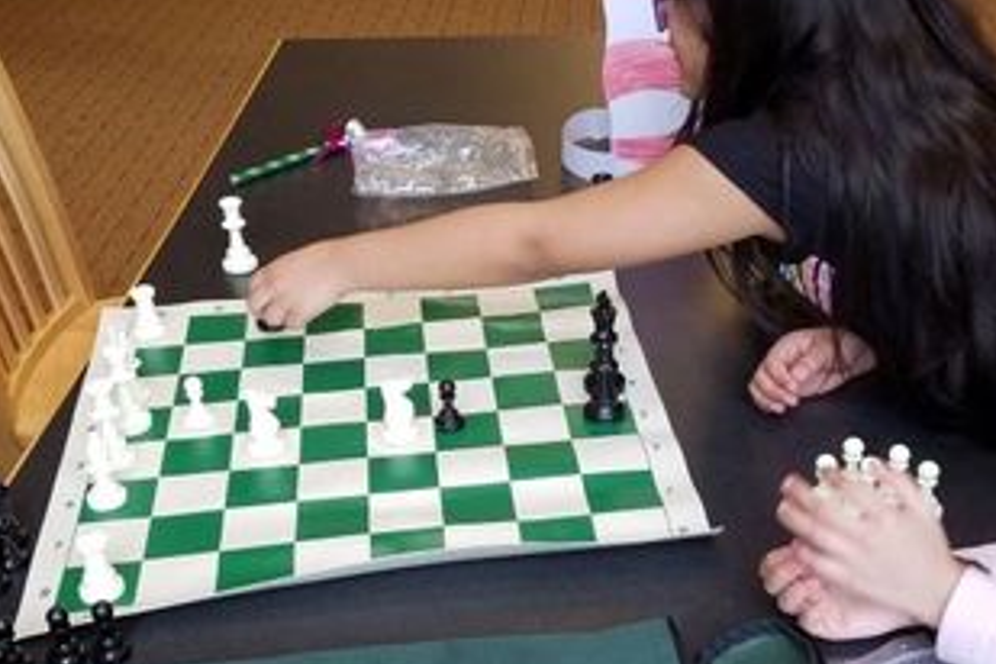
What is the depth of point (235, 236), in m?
1.428
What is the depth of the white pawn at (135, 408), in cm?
118.5
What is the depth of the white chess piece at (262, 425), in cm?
113.5
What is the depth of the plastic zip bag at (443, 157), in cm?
162.2
